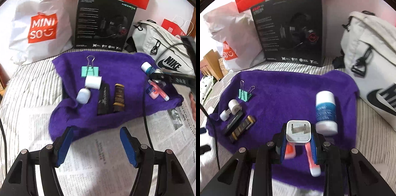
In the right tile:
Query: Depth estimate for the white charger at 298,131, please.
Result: approx. 99 mm
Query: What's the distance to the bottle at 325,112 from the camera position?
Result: approx. 142 mm
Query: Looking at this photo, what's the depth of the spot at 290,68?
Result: approx. 288 mm
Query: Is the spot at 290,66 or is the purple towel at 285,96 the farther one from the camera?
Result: the spot at 290,66
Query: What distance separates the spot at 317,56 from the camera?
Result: approx. 253 mm
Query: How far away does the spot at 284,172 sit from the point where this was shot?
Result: approx. 116 mm
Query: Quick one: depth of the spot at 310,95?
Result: approx. 206 mm
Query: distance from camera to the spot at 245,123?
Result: approx. 172 mm
